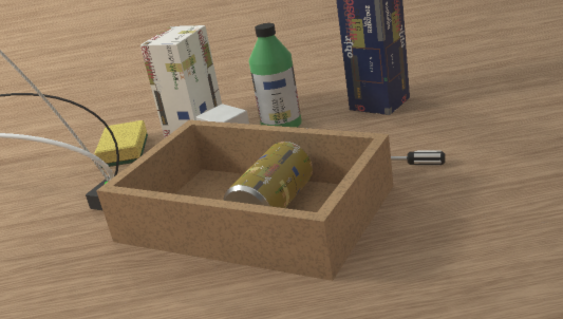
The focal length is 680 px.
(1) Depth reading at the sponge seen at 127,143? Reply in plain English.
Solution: The camera is separated from the sponge seen at 127,143 by 41.4in.
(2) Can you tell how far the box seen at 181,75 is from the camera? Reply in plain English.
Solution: Along the camera's viewing axis, the box seen at 181,75 is 40.5in out.
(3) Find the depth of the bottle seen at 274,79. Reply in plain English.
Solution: The z-distance from the camera to the bottle seen at 274,79 is 40.4in.
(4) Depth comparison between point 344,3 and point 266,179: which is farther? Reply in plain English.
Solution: As for point 344,3 and point 266,179, the farther away is point 344,3.
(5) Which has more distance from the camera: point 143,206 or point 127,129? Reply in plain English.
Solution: Measured from the camera, the farther of point 127,129 and point 143,206 is point 127,129.
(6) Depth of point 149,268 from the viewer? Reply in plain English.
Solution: The distance from the camera to point 149,268 is 31.1in.
